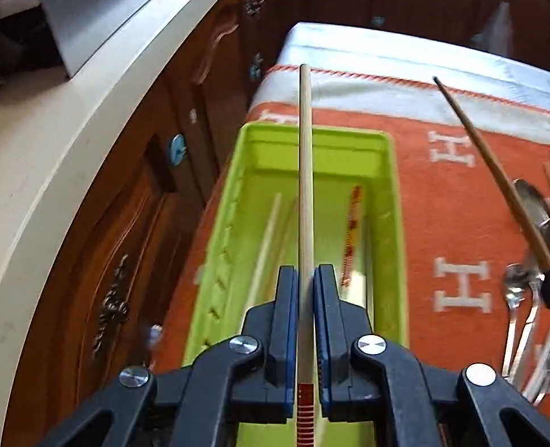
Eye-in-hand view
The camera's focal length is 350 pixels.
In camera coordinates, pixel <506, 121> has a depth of 33.5 cm.
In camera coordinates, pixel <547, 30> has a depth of 81.7 cm.
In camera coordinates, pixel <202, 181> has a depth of 53.5 cm.
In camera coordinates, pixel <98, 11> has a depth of 25.0 cm.
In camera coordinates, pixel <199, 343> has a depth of 18.4 cm.
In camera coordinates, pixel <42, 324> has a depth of 20.3 cm.
